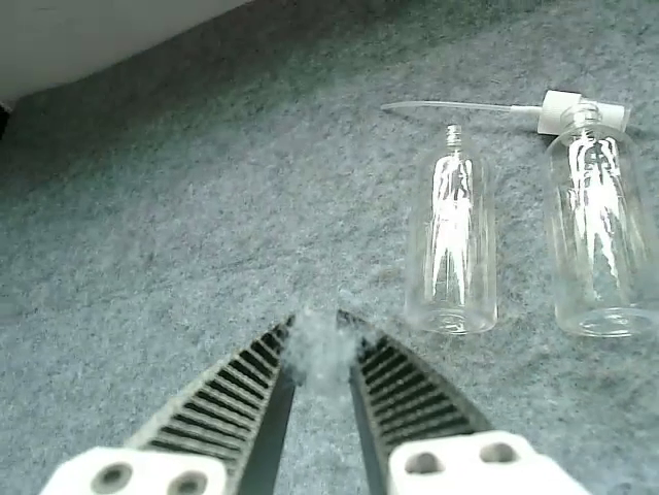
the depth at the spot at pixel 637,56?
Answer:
Looks like 0.259 meters.
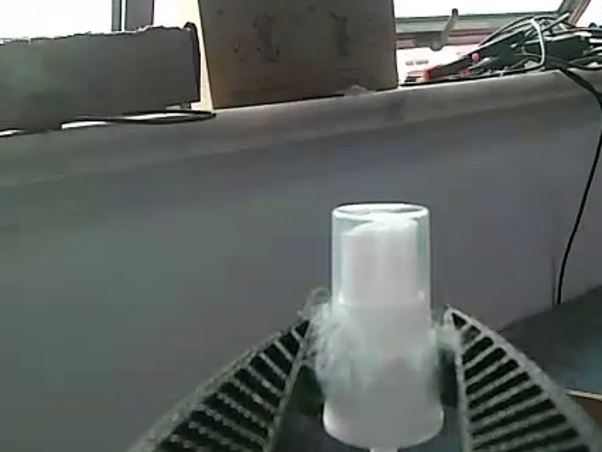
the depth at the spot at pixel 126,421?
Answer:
Looks like 0.483 meters.
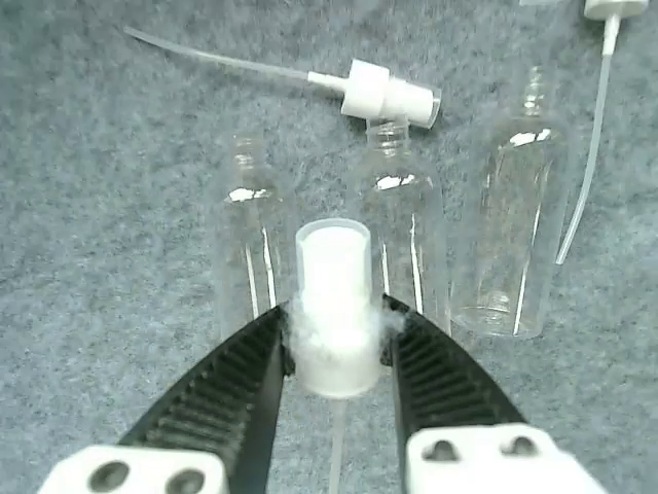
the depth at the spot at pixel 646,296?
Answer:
Looks like 0.229 meters.
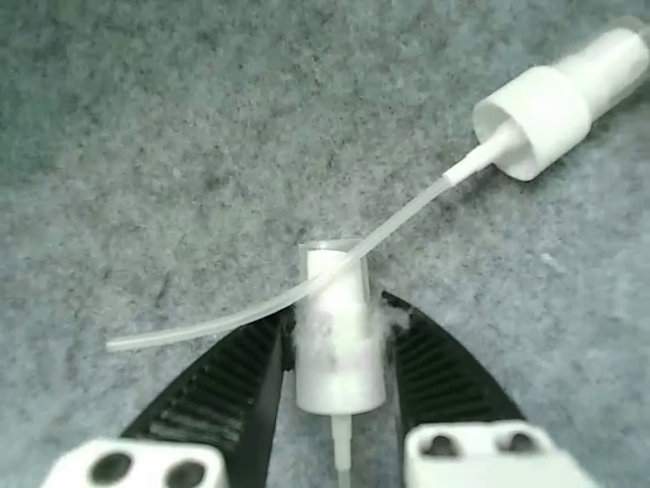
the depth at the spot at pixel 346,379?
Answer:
Looks like 0.108 meters.
